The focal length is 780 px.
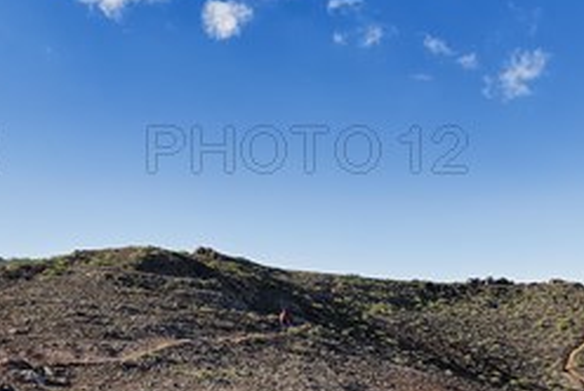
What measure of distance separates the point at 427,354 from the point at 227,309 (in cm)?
1051

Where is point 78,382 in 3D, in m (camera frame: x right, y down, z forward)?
(-5.43, 4.88, 20.73)

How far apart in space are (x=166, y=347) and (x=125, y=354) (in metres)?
1.57

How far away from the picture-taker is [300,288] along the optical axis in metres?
49.9

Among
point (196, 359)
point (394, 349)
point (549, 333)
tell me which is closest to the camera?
point (196, 359)

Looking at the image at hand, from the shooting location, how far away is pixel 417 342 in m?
41.2

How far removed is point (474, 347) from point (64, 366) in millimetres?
27292

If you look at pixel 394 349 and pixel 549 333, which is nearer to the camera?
pixel 394 349

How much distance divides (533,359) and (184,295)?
2002cm

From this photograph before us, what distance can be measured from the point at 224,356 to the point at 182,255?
71.4 ft

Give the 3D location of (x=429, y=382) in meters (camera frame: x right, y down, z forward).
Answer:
(5.29, 7.20, 29.22)

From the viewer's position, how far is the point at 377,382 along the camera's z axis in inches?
1046

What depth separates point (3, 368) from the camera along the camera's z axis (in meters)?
20.8

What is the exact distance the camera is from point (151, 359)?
79.3 feet

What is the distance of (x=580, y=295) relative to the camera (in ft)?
199

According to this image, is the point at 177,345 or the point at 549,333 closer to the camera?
the point at 177,345

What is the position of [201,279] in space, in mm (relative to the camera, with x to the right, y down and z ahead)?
(-4579, 4401, 40969)

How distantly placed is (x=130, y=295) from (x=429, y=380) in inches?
518

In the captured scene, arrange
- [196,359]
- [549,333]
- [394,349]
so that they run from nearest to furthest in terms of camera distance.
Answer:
[196,359], [394,349], [549,333]

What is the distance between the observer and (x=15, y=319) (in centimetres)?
2818

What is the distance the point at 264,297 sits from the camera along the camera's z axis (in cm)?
4187

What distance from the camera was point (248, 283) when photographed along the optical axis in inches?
1730
